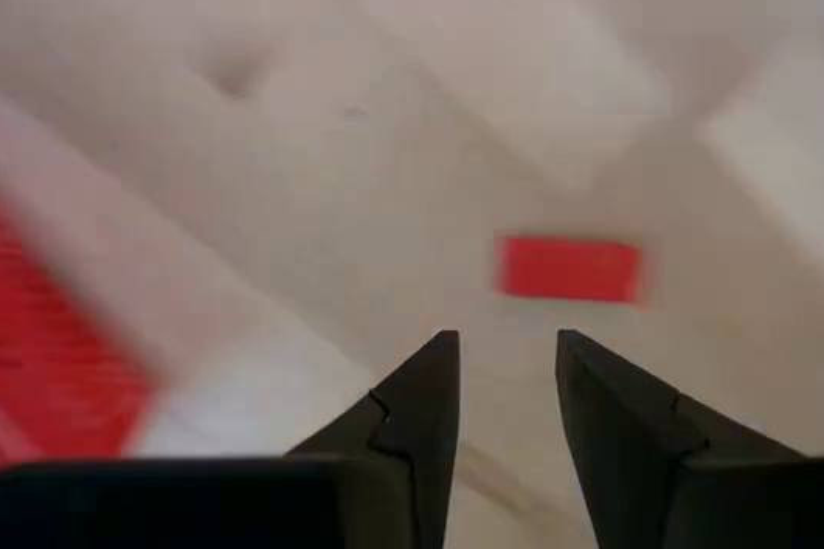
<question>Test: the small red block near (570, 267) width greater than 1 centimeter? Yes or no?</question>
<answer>Yes.</answer>
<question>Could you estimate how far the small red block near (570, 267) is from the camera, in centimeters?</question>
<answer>The camera is 17.6 centimeters from the small red block near (570, 267).</answer>
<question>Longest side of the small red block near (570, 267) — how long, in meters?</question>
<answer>Roughly 0.051 meters.</answer>
